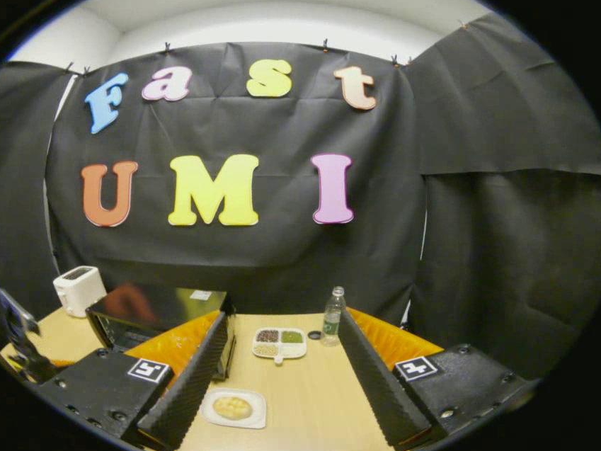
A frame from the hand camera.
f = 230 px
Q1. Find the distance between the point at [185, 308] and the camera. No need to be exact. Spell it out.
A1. eighteen inches

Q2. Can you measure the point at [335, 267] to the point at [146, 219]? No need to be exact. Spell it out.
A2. thirty-one inches

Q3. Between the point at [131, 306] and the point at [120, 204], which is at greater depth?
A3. the point at [120, 204]

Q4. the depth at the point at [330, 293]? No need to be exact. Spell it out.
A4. thirty-six inches

